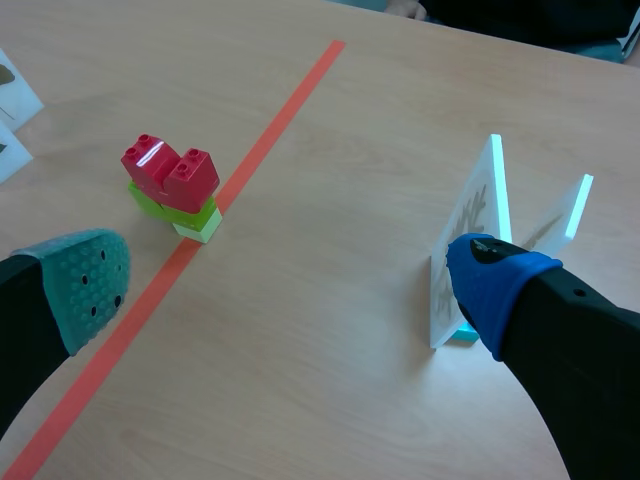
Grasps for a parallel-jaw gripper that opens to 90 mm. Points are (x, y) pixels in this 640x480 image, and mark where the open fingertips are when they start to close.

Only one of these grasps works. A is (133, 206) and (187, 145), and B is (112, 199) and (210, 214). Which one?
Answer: A

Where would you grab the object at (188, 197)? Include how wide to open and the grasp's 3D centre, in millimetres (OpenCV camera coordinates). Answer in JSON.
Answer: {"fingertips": [[126, 174], [220, 187]], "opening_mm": 86, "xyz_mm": [-130, -48, 330]}

